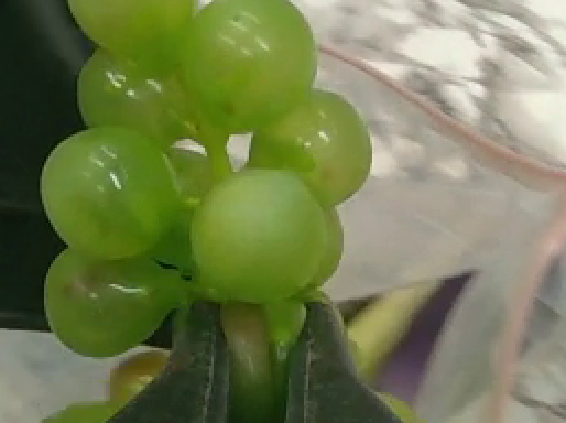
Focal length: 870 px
<question>I want to know how far the spot at pixel column 67, row 56 is from the camera.</question>
<answer>around 14.8 centimeters</answer>
<question>checking depth order, the spot at pixel column 175, row 183 or the spot at pixel column 454, row 73 nearer the camera?</question>
<answer>the spot at pixel column 175, row 183</answer>
<question>Depth of the spot at pixel column 78, row 67 from the viewer?</question>
<answer>around 14.8 centimeters</answer>
<question>How far off is the spot at pixel column 368, row 417 from whoever took this picture?</question>
<answer>around 9.4 centimeters</answer>
<question>how far between the spot at pixel column 368, row 417 and the spot at pixel column 454, row 73</question>
<answer>around 47.1 centimeters</answer>
<question>How far from the camera would you say the spot at pixel column 379, row 146 is?</question>
<answer>around 51.6 centimeters</answer>
